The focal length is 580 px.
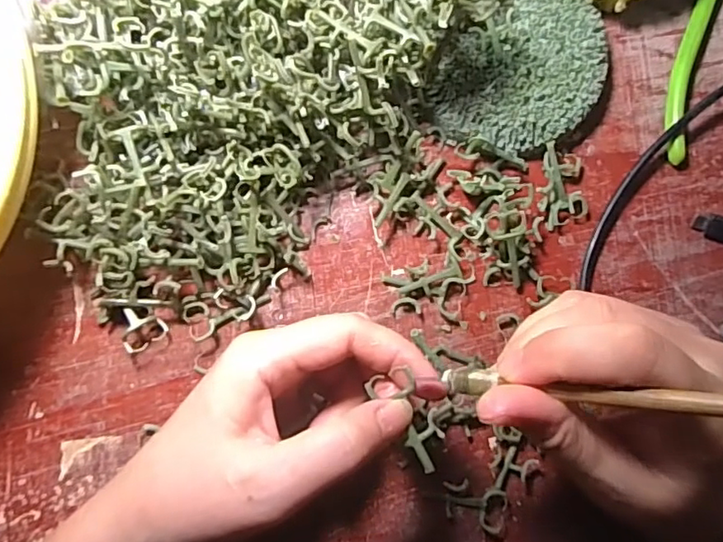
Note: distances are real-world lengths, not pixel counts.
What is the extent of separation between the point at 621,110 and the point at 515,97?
0.236 ft

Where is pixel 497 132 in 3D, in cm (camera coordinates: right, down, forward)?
(7.1, -7.2, 29.4)

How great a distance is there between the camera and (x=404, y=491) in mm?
301

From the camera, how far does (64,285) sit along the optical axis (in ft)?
0.980

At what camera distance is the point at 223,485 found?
204 mm

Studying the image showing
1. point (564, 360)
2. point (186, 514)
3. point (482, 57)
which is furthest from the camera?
point (482, 57)

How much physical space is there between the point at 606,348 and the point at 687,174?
0.197 m

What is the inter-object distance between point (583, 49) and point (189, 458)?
0.876 ft

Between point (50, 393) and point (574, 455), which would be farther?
point (50, 393)

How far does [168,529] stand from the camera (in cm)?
20.9

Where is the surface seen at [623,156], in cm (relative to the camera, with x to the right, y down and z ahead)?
(14.8, -6.5, 31.4)

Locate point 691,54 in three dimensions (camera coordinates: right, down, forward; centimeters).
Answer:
(18.4, -12.1, 30.7)

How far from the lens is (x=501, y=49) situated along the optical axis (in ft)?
0.943

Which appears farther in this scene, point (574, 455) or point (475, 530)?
point (475, 530)

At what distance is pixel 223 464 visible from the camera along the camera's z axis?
20.7 cm

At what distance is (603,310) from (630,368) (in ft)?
0.101

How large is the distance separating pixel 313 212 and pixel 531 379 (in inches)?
6.20

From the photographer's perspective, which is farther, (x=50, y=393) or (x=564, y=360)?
(x=50, y=393)

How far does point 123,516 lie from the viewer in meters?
0.216

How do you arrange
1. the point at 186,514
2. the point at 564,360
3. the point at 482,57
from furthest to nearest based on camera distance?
the point at 482,57 → the point at 186,514 → the point at 564,360

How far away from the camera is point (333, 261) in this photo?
30.5cm

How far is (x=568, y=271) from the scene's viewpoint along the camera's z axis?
310 mm
